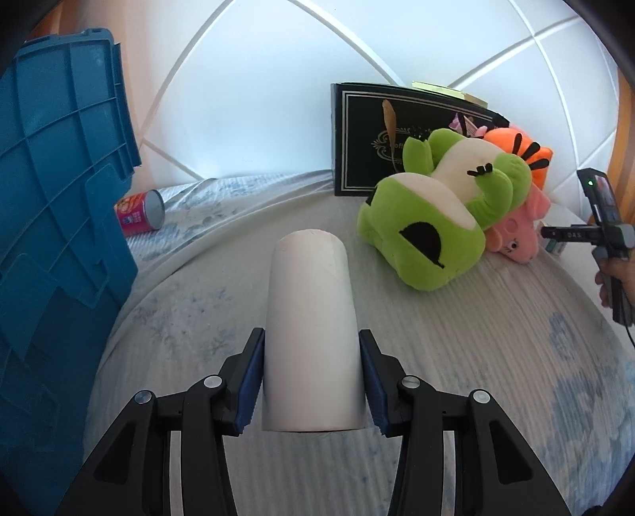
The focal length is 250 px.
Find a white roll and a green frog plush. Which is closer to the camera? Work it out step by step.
White roll: pixel (314, 380), depth ≈ 8.6 cm
Green frog plush: pixel (424, 232), depth ≈ 18.7 cm
Comparison: 8.6 < 18.7
Closer to the camera: white roll
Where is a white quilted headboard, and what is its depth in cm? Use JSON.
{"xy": [228, 83], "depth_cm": 34.2}
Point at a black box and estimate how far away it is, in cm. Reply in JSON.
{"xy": [362, 154], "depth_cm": 33.0}
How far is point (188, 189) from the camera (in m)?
0.44
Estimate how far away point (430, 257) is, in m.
0.19
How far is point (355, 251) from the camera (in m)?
0.28
